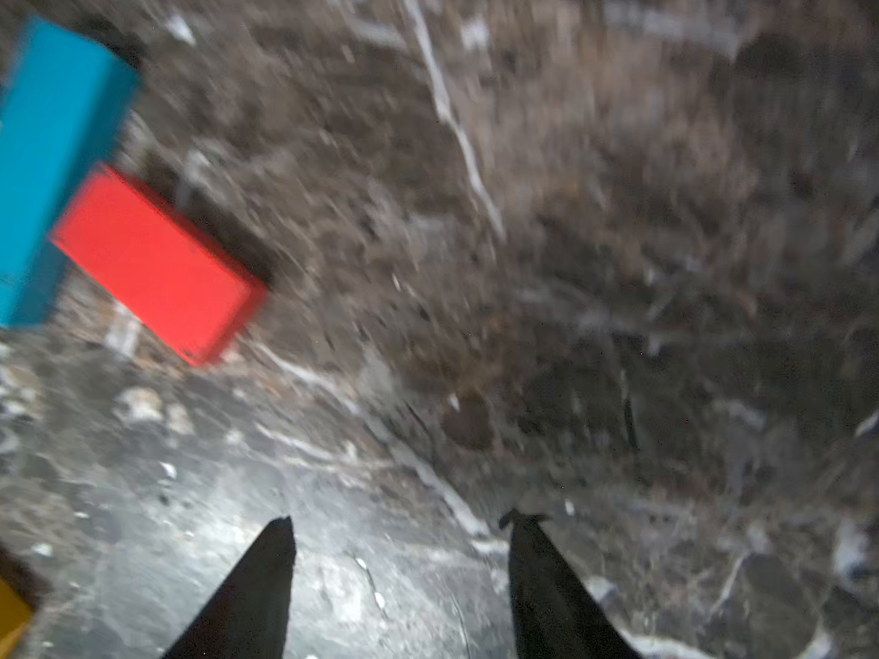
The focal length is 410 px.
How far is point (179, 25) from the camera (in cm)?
14.2
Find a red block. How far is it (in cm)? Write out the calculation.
Pixel: (132, 243)
Edges: (75, 196), (237, 331)
Size in the image = √((237 − 75)² + (331 − 196)²) = 211 px
Real size ≈ 6.5 cm
Depth = focal length × real size / size in the image = 410 × 6.5 / 211 = 12.6 cm
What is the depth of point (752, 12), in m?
0.125
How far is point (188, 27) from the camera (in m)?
0.141
